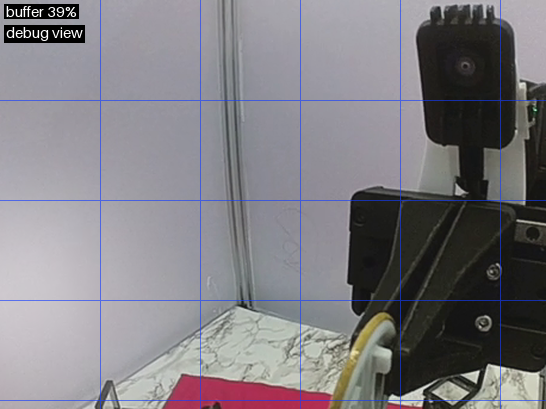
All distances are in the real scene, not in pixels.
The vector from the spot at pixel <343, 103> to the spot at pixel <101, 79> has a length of 45.5 centimetres.
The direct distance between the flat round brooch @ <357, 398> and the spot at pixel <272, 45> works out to 83.0 centimetres.
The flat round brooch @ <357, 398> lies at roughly 8.5 centimetres from the camera.
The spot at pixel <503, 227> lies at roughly 12.5 centimetres from the camera.
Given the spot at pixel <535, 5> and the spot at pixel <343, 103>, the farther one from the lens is the spot at pixel <343, 103>.
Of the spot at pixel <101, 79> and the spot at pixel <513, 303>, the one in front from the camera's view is the spot at pixel <513, 303>.
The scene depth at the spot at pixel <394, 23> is 65.8 centimetres.
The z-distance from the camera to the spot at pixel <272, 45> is 82.0 centimetres.
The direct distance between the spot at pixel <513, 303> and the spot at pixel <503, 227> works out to 4.0 centimetres.
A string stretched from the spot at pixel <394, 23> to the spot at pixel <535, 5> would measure 25.8 centimetres.
